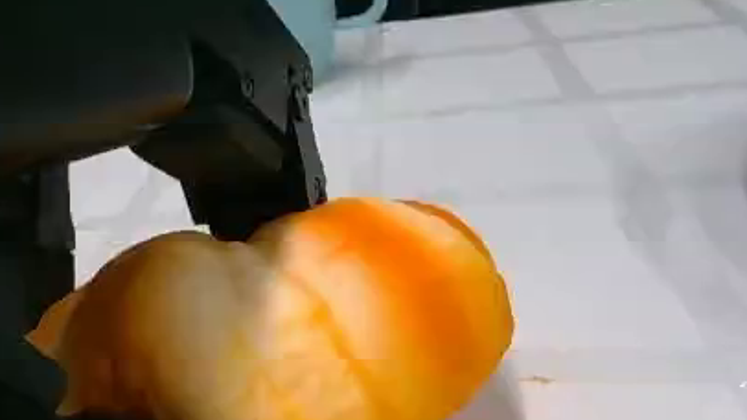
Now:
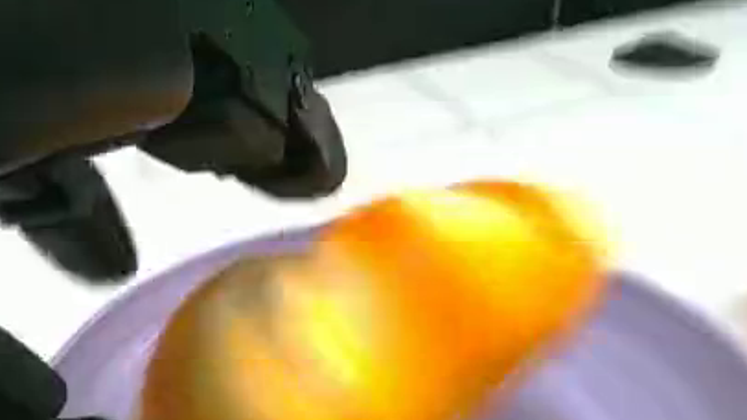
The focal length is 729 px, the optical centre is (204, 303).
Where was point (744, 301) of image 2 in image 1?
out of view
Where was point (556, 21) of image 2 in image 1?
out of view
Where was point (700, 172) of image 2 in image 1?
out of view
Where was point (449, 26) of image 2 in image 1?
out of view
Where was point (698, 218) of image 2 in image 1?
out of view
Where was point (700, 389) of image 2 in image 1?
out of view
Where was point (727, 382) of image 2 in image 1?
out of view
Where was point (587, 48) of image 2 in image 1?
out of view
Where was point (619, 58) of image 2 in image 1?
out of view
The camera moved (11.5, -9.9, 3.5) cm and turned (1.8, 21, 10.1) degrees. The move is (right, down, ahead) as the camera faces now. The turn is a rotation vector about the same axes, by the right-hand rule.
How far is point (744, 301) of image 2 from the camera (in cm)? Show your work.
In image 1: out of view, so can't triangulate
Depth by eye ≈ 24.7 cm
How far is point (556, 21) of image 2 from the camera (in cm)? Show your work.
In image 1: out of view, so can't triangulate
Depth by eye ≈ 49.7 cm
